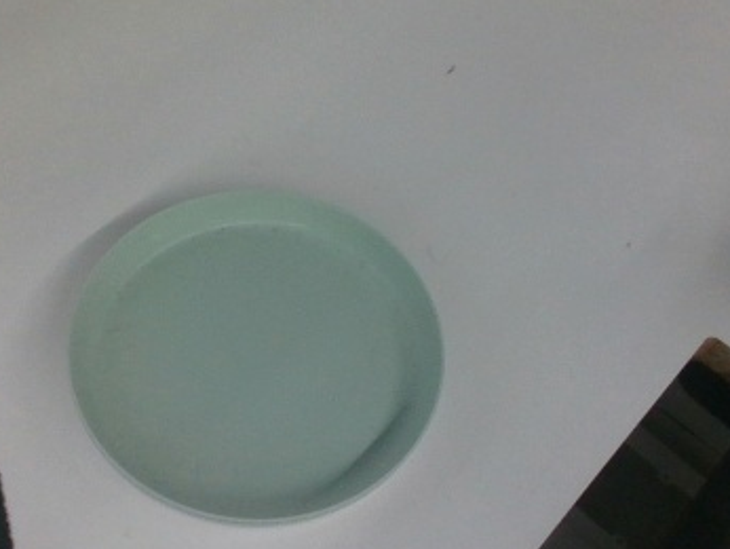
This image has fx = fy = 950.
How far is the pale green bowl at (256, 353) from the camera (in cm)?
48.9
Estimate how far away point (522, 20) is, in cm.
67.3
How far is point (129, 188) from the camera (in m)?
0.547
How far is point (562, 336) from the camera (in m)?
0.543
